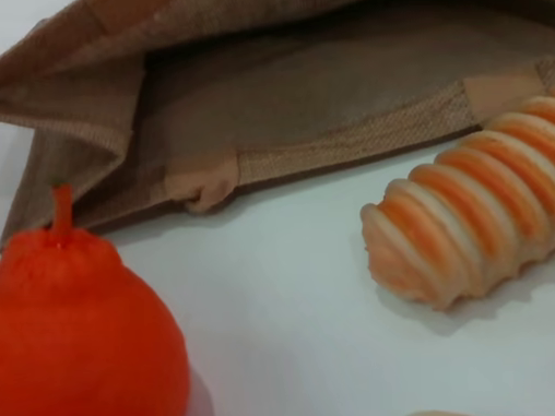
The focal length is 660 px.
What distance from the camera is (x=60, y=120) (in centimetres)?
31.8

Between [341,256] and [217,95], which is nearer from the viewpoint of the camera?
[341,256]

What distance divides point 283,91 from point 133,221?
0.384ft

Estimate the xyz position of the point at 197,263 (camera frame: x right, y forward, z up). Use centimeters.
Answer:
(-3.7, 30.3, -2.5)

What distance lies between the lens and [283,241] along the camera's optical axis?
0.993 ft

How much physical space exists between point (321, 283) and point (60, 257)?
11.3 centimetres

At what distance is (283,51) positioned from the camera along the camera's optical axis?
0.422 meters

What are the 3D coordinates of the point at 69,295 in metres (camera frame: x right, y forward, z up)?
(-0.061, 0.200, -0.026)

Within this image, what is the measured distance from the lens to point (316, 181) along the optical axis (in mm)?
334

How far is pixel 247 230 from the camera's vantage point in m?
0.314

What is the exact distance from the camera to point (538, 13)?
39.3 centimetres

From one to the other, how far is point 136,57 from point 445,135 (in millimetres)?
194

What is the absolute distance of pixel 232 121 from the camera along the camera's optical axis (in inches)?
14.61

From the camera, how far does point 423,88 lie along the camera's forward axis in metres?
0.355

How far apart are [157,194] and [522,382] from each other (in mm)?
189

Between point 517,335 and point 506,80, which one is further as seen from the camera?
point 506,80
